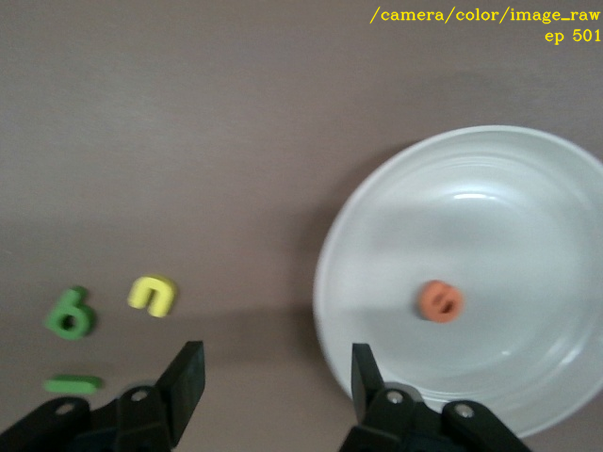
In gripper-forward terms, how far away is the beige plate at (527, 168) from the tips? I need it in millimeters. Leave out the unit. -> 65
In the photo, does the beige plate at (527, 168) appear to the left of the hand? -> Nope
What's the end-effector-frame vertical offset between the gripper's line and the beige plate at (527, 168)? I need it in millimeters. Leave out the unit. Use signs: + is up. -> +88
